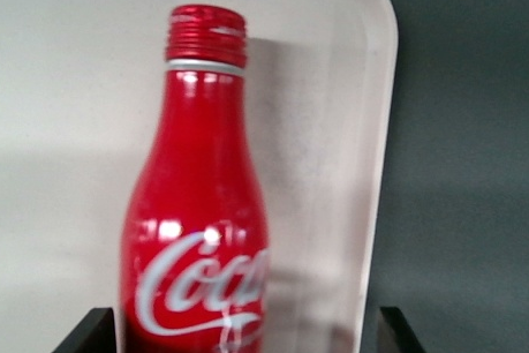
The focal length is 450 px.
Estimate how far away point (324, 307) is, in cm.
19.0
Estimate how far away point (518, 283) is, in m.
0.190
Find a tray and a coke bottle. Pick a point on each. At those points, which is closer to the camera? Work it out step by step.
Tray: at (368, 117), depth ≈ 18.4 cm
Coke bottle: at (197, 279), depth ≈ 13.5 cm
Depths: 13.5 < 18.4
Closer to the camera: coke bottle
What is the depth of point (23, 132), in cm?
18.8
